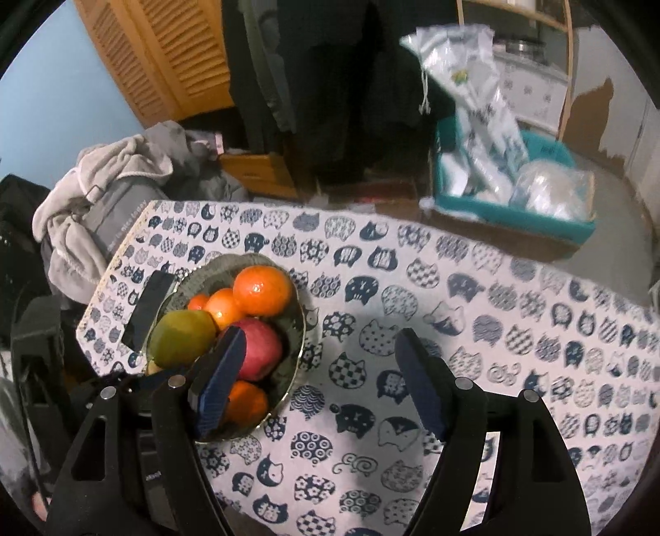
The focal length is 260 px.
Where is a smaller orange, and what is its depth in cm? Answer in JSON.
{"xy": [248, 400], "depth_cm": 21.4}
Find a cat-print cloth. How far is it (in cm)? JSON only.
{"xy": [347, 460], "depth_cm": 19.4}
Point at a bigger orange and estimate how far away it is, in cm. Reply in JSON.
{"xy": [262, 289], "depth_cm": 25.4}
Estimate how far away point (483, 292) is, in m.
0.26
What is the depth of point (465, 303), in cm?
25.8
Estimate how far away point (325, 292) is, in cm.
30.7
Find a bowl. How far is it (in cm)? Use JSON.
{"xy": [218, 274], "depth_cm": 37.7}
